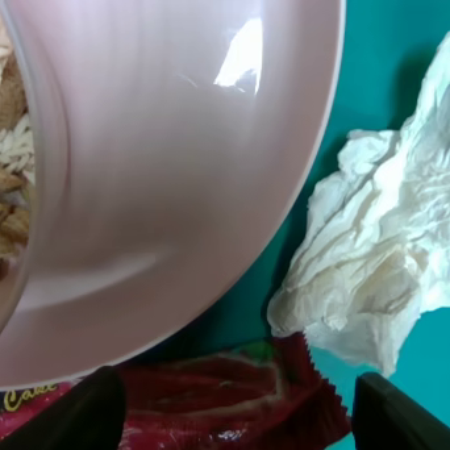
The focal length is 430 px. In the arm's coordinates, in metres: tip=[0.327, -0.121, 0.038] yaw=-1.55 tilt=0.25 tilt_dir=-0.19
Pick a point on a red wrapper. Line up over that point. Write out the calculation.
Red wrapper: pixel (212, 394)
Going straight down, the gripper lands at: (231, 318)
Offset right in the image ≈ -0.006 m
Offset up in the image ≈ -0.010 m
Image right, in the arm's axes = (cos(yaw), sin(yaw)) = (cos(-1.55), sin(-1.55)) = (0.021, -1.000)
Image up, in the arm's axes = (-sin(yaw), cos(yaw)) = (1.000, 0.021)
Move = offset right × image right + offset up × image up = -0.006 × (0.021, -1.000) + (-0.010) × (1.000, 0.021) = (-0.010, 0.006) m
Goal = tip + move = (0.327, -0.121) + (-0.010, 0.006) = (0.317, -0.115) m
Length of the move = √((-0.010)² + 0.006²) = 0.012 m
Lined up before moving (within 0.02 m)? 0.012 < 0.02, so yes
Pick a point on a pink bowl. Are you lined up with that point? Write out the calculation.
Pink bowl: pixel (162, 171)
Going straight down, the gripper lands at: (231, 318)
Offset right in the image ≈ -0.020 m
Offset up in the image ≈ 0.045 m
Image right, in the arm's axes = (cos(yaw), sin(yaw)) = (cos(-1.55), sin(-1.55)) = (0.021, -1.000)
Image up, in the arm's axes = (-sin(yaw), cos(yaw)) = (1.000, 0.021)
Move = offset right × image right + offset up × image up = -0.020 × (0.021, -1.000) + 0.045 × (1.000, 0.021) = (0.045, 0.021) m
Goal = tip + move = (0.327, -0.121) + (0.045, 0.021) = (0.372, -0.100) m
Length of the move = √(0.045² + 0.021²) = 0.050 m
Lined up (within 0.02 m)? 0.050 ≥ 0.02, so no
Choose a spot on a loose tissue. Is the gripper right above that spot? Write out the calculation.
Loose tissue: pixel (412, 237)
Going straight down, the gripper lands at: (231, 318)
Offset right in the image ≈ 0.047 m
Offset up in the image ≈ 0.030 m
Image right, in the arm's axes = (cos(yaw), sin(yaw)) = (cos(-1.55), sin(-1.55)) = (0.021, -1.000)
Image up, in the arm's axes = (-sin(yaw), cos(yaw)) = (1.000, 0.021)
Move = offset right × image right + offset up × image up = 0.047 × (0.021, -1.000) + 0.030 × (1.000, 0.021) = (0.031, -0.046) m
Goal = tip + move = (0.327, -0.121) + (0.031, -0.046) = (0.358, -0.167) m
Length of the move = √(0.031² + (-0.046)²) = 0.055 m
Lined up (within 0.02 m)? 0.055 ≥ 0.02, so no
